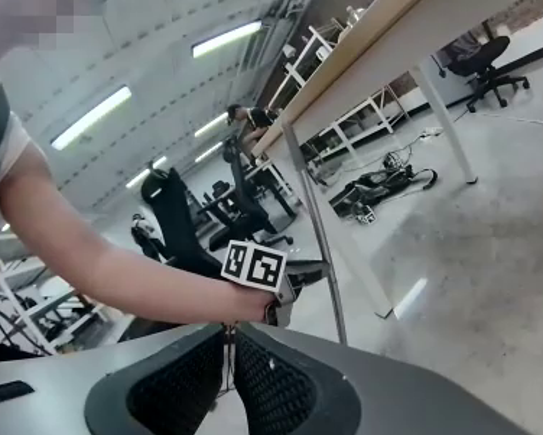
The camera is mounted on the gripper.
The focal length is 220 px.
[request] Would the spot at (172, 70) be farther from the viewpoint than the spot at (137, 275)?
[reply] yes
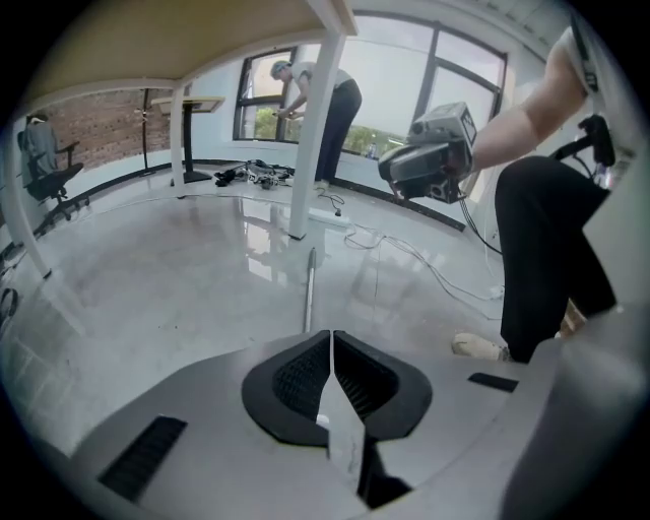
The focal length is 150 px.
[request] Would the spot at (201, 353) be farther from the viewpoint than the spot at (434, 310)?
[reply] no
